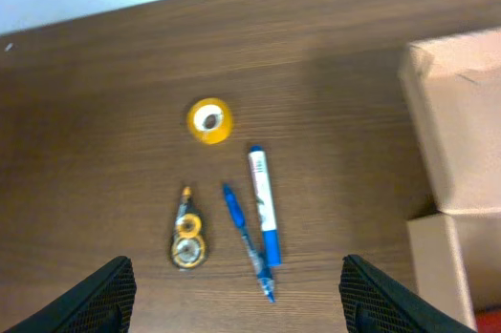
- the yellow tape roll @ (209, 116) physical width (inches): 2.2
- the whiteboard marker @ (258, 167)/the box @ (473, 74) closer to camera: box
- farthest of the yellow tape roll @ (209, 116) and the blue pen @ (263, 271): yellow tape roll
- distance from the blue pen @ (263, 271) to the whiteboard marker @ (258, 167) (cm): 11.7
